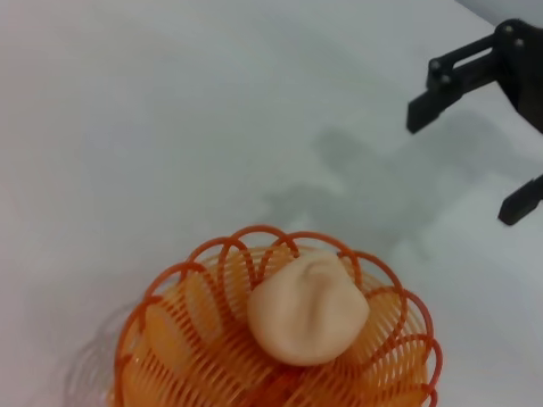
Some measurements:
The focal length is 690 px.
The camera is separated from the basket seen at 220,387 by 34.5 centimetres.
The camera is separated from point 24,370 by 31.2 centimetres.
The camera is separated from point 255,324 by 36.3 centimetres.
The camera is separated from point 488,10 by 88.5 centimetres.
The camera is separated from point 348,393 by 36.4 centimetres.
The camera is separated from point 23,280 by 34.3 centimetres.
